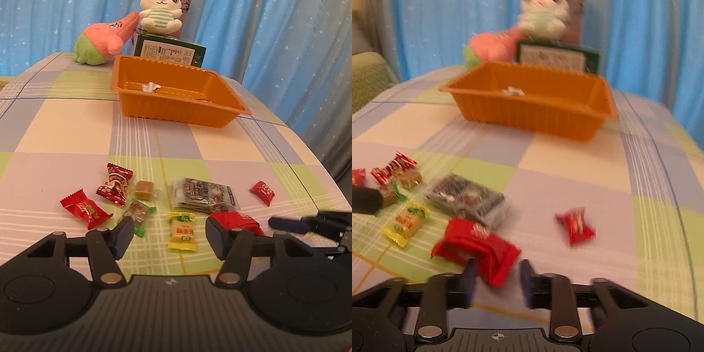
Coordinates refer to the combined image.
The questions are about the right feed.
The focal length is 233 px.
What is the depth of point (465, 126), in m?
0.36
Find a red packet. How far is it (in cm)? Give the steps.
Position in the image: (473, 245)
Edge pixels: (443, 235), (510, 268)
Apparent size = √((510 − 443)² + (268 − 235)²) = 75 px
Real size ≈ 4.8 cm
Depth = focal length × real size / apparent size = 233 × 4.8 / 75 = 14.9 cm
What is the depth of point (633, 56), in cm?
60.8
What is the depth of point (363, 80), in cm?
97.4
